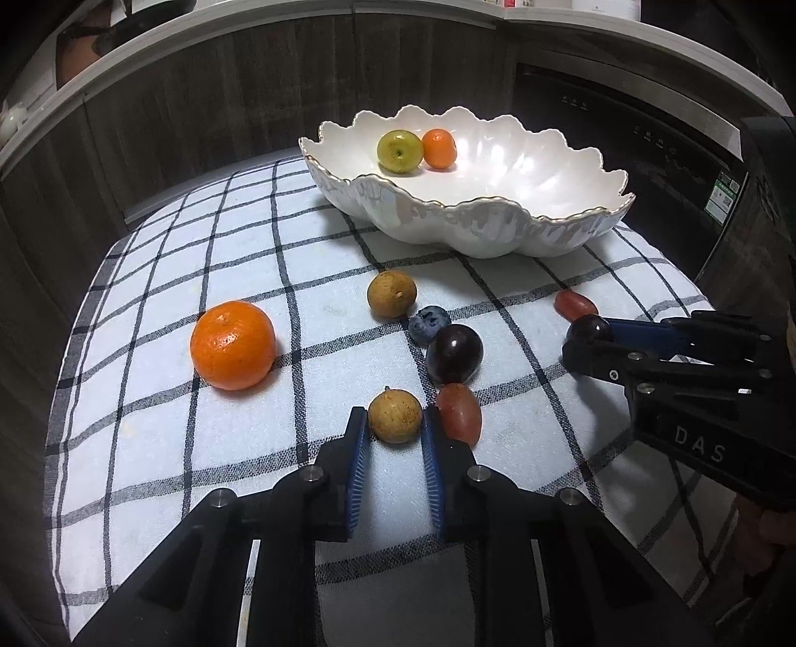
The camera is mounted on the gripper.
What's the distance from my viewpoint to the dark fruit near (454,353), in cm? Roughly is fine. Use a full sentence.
The dark fruit near (454,353) lies at roughly 13 cm from the camera.
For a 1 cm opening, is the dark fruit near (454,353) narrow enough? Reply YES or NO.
NO
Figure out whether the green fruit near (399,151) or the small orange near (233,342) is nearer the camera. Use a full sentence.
Between the small orange near (233,342) and the green fruit near (399,151), the lens is nearest to the small orange.
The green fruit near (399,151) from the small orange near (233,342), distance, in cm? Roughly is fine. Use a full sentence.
From the green fruit near (399,151) to the small orange near (233,342) it is 24 cm.
